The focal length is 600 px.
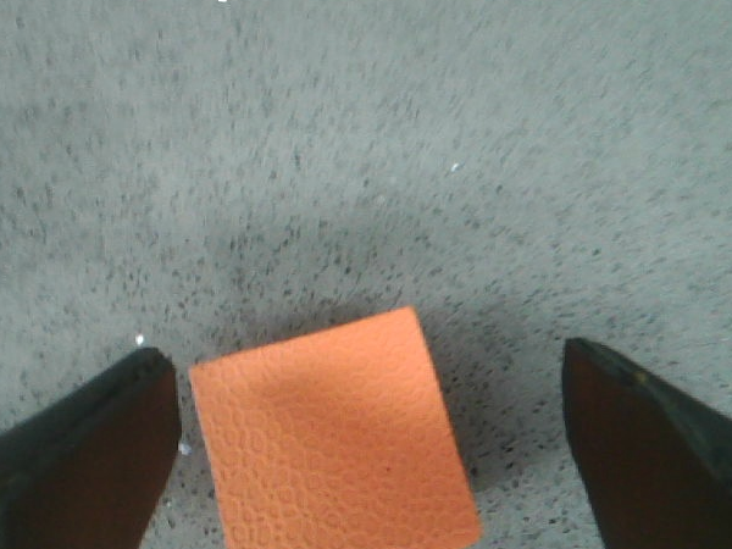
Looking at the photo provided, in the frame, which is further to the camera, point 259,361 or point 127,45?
point 127,45

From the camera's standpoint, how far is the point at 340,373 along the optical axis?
152 millimetres

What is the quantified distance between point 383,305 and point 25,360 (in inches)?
4.84

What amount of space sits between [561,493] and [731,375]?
0.269 ft

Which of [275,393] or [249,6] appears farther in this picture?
[249,6]

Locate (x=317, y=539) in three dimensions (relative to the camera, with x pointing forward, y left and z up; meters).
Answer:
(0.139, 0.011, -0.060)

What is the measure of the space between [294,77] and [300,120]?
0.021 metres

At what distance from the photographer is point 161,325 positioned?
21.2 centimetres

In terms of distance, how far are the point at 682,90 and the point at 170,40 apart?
227 millimetres

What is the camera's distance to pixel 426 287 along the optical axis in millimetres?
227

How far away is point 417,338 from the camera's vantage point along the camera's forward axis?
6.17 inches

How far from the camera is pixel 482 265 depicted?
23.2cm

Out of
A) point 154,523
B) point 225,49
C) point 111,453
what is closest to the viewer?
point 111,453

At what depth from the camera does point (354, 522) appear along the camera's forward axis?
0.141 meters

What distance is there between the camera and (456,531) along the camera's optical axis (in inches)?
5.59

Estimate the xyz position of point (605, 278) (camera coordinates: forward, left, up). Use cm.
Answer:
(23.6, -9.4, -0.2)

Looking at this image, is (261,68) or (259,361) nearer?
(259,361)

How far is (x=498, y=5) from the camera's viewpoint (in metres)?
0.273

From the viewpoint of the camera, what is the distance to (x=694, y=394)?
0.225 m

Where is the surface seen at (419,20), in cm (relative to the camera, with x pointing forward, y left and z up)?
(26.6, -2.4, 11.5)

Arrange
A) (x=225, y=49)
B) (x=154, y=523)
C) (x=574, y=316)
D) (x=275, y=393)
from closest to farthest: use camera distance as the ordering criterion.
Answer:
(x=275, y=393) → (x=154, y=523) → (x=574, y=316) → (x=225, y=49)

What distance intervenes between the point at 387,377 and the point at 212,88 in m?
0.153

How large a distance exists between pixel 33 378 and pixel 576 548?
0.188 m
